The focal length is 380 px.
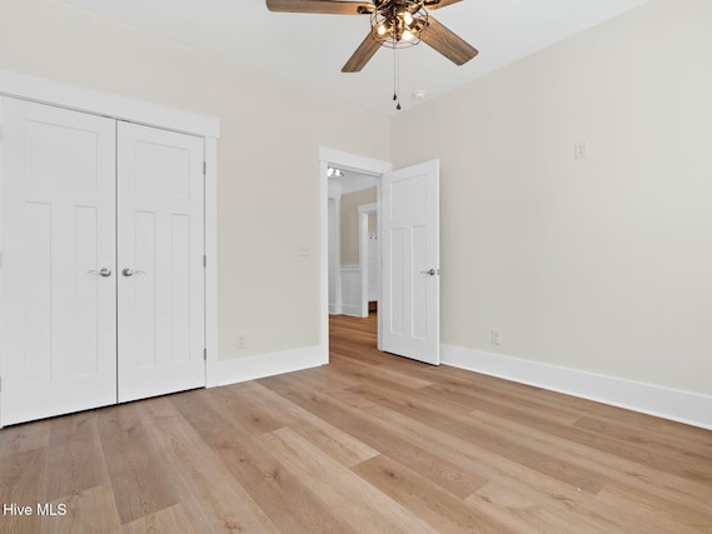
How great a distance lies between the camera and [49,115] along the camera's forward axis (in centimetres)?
237

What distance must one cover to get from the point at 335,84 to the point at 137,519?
344 centimetres

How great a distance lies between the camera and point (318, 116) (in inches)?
144

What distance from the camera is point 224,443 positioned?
6.74 feet

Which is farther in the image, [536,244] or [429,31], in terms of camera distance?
[536,244]

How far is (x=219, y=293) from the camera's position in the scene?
3032mm

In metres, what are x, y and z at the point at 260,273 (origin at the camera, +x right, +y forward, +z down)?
(-0.82, 3.27, 0.05)

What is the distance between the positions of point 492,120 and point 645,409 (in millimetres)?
2475

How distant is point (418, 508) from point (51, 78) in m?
3.17

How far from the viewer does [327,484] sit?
1.67m

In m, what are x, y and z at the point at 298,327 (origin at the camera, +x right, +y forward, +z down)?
(-0.54, 3.52, 0.56)

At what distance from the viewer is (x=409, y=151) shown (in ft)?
13.5

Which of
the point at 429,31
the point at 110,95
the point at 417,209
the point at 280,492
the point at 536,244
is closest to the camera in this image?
the point at 280,492

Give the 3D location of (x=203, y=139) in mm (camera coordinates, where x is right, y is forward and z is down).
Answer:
(-1199, 2969, -1002)

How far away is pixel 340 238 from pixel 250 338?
15.2ft

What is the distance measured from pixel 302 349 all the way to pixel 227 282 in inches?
37.9

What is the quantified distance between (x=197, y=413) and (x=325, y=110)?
288 cm

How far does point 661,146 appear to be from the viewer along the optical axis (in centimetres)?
243

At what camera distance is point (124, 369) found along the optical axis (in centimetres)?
262

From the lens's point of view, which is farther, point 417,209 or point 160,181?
point 417,209

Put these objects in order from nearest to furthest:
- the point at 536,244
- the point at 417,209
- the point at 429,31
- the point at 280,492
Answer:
1. the point at 280,492
2. the point at 429,31
3. the point at 536,244
4. the point at 417,209

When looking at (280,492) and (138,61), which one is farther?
(138,61)

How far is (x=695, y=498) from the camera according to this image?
1577 millimetres
